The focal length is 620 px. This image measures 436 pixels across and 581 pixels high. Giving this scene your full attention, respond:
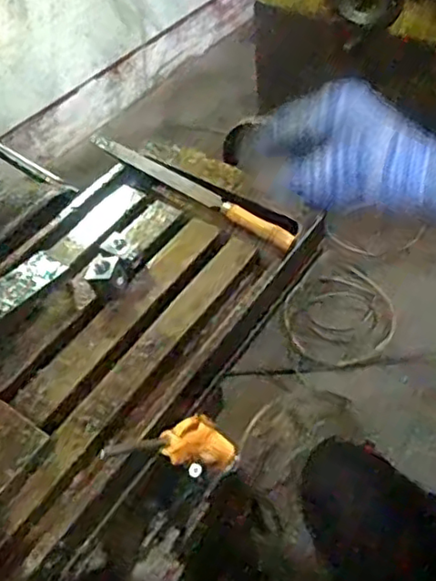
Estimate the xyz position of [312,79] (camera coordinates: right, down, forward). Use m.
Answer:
(0.317, -0.709, 2.021)

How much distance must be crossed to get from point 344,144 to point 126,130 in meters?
1.993

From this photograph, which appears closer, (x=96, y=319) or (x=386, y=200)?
(x=386, y=200)

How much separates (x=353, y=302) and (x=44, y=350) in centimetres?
111.0

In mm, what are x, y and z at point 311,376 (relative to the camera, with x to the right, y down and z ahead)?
(230, 207, 1555)

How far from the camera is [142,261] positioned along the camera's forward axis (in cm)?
59.9

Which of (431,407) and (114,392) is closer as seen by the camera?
(114,392)

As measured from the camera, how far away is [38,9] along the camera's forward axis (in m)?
1.816

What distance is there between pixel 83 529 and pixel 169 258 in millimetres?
252

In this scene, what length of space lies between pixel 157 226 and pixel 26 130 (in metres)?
1.596

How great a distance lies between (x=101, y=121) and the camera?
86.40 inches

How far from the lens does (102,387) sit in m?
0.530

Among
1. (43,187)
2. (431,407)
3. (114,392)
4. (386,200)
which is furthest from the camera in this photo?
(431,407)

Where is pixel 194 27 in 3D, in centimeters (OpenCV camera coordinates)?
(-9.5, -104.7, 237.6)

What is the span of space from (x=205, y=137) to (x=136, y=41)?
1.432 ft

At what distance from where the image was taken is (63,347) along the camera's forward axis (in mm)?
561

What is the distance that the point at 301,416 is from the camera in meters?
1.359

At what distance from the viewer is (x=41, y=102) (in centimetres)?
196.6

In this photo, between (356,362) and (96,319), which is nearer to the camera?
(96,319)

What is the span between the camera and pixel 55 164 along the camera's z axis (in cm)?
218.4

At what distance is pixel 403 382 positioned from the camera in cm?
153.8

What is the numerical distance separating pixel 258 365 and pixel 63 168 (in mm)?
1117

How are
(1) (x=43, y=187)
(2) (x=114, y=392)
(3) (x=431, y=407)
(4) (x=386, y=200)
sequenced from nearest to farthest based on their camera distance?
(4) (x=386, y=200) < (2) (x=114, y=392) < (1) (x=43, y=187) < (3) (x=431, y=407)
